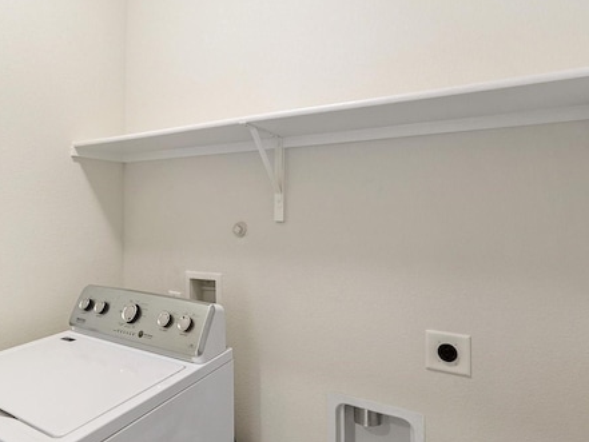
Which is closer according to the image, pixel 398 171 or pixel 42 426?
pixel 42 426

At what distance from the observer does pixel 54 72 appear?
1371 millimetres

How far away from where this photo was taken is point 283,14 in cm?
140

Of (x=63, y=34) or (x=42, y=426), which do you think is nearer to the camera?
(x=42, y=426)

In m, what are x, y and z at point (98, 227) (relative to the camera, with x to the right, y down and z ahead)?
(-0.94, 0.03, 1.59)

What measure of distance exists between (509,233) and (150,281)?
4.79 feet

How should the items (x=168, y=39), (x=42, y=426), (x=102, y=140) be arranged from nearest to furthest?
(x=42, y=426)
(x=102, y=140)
(x=168, y=39)

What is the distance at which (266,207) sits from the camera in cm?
144

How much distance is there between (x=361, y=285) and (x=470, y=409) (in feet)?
1.56

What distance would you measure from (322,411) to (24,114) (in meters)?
1.62

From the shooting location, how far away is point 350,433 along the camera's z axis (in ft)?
4.46

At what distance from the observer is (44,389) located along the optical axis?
2.84 feet

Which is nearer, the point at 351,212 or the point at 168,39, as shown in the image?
the point at 351,212

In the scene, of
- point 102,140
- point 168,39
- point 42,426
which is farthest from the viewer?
point 168,39

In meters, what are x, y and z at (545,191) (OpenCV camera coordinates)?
(0.70, -0.09, 1.11)

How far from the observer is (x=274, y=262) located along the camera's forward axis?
143 cm

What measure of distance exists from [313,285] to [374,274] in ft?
0.75

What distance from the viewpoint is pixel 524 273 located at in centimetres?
114

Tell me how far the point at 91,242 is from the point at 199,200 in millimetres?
556

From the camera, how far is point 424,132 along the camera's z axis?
1208mm

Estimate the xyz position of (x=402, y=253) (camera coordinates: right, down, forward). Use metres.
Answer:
(0.35, 0.10, 1.26)

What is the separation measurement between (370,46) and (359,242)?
0.70 m

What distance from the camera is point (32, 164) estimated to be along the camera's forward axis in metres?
1.30
